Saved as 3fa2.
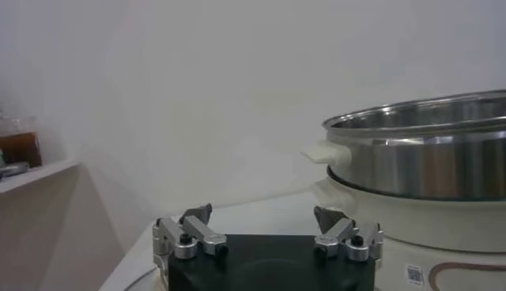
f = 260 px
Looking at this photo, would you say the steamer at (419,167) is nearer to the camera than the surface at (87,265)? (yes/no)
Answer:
yes
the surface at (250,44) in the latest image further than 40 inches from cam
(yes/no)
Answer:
no
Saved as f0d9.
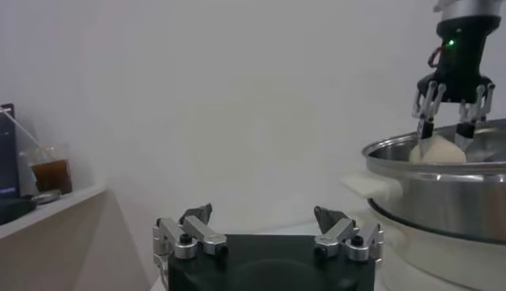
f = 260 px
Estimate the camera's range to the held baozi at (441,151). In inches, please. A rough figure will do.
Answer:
about 14 inches
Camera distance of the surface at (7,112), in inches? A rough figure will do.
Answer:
about 25 inches
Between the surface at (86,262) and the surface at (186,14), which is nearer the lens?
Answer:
the surface at (186,14)
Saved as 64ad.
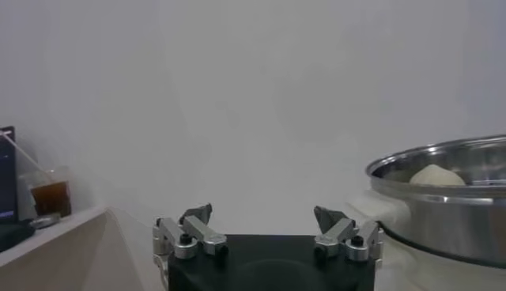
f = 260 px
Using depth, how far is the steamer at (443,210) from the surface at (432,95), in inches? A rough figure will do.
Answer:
about 20 inches
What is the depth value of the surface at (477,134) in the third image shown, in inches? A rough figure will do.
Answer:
about 25 inches
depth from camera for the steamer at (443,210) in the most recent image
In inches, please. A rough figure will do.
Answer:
about 10 inches
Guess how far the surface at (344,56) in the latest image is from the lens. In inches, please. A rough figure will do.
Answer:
about 25 inches
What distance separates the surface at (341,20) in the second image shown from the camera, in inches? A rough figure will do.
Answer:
about 25 inches
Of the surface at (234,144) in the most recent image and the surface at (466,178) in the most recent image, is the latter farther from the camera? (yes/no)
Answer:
no
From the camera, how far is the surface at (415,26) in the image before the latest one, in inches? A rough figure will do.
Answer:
about 25 inches
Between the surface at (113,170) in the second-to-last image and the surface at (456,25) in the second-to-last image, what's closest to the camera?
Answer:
the surface at (456,25) in the second-to-last image
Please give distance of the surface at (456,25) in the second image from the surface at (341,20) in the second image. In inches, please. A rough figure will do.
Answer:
about 13 inches
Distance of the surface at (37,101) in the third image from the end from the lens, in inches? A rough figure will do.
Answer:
about 26 inches
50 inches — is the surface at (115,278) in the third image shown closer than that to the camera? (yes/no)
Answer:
yes
